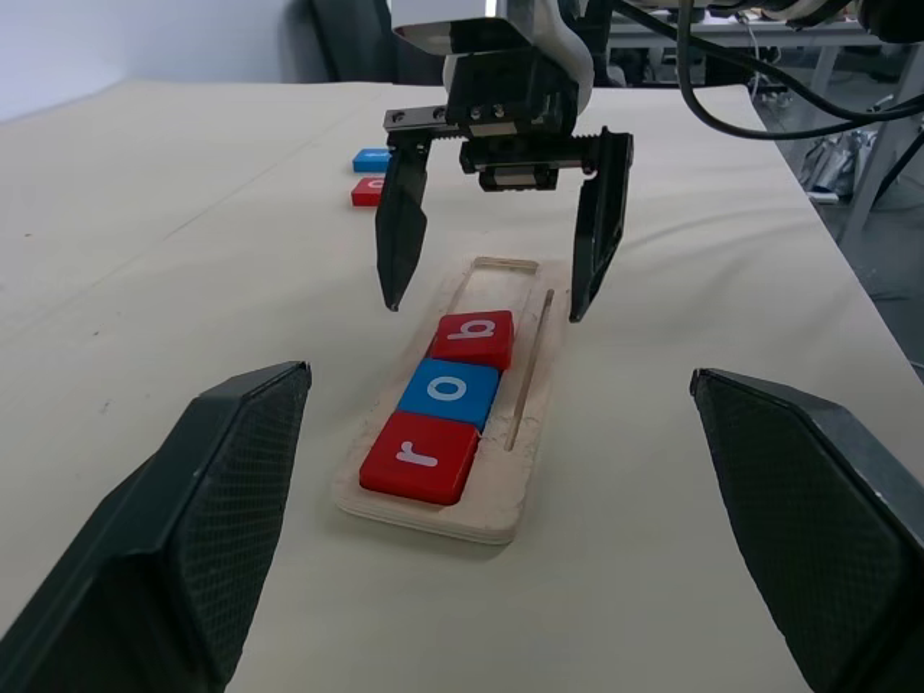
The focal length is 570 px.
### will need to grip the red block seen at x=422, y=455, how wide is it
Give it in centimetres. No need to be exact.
I'd estimate 3 centimetres.

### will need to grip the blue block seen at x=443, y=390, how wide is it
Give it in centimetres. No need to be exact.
I'd estimate 3 centimetres.

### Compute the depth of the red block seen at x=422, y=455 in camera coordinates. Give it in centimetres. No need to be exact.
It's about 17 centimetres away.

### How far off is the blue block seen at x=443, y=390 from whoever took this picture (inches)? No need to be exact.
Looks like 8 inches.

